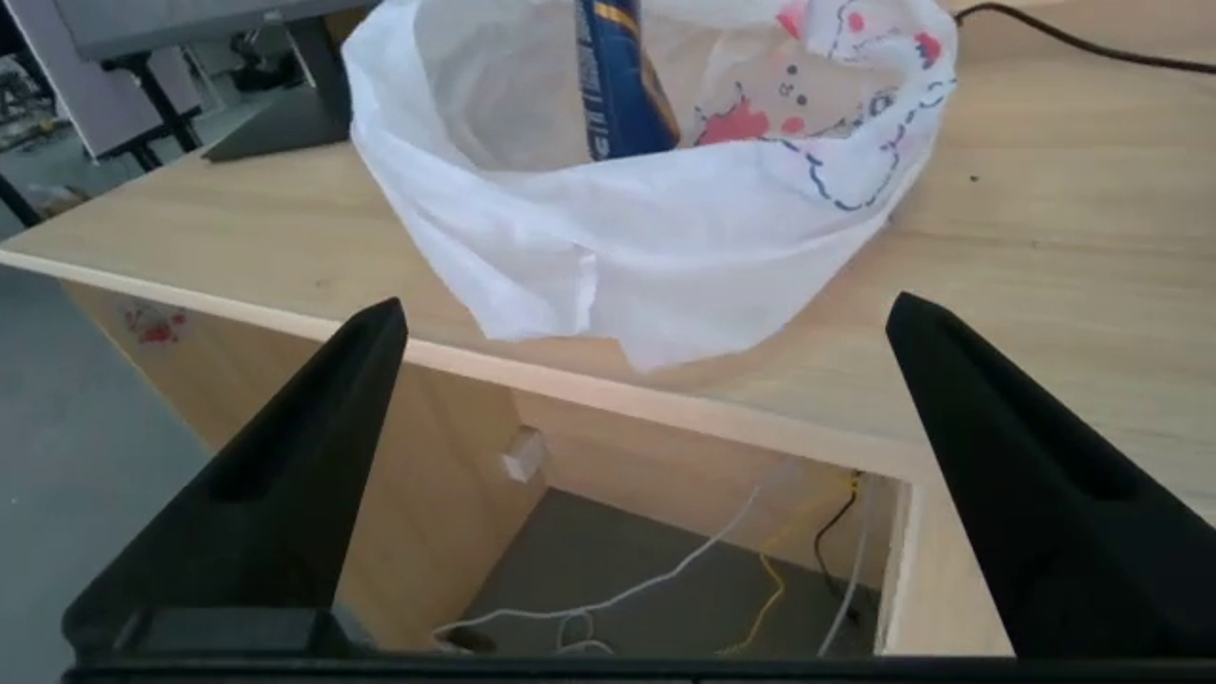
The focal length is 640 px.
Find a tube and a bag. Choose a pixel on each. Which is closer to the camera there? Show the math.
Tube: pixel (616, 78), depth ≈ 33.1 cm
Bag: pixel (629, 209), depth ≈ 26.4 cm
Depths: 26.4 < 33.1
Closer: bag
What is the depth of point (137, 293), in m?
0.48
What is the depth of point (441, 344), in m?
0.31
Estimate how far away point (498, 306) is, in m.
0.26
